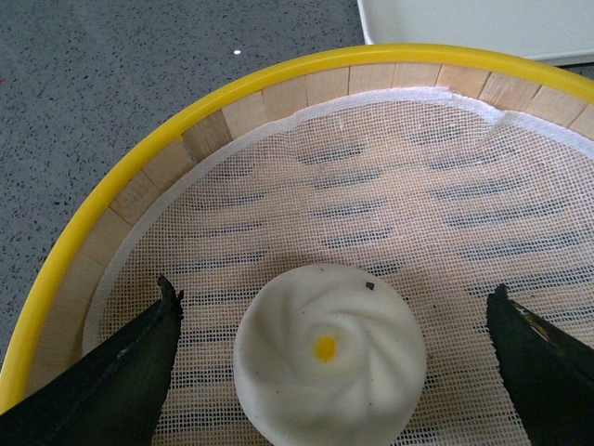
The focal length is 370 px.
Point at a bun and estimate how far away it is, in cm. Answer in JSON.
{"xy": [329, 357], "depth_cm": 9.5}
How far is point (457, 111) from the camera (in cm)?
14.6
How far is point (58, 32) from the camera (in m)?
0.265
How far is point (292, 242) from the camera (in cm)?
14.5
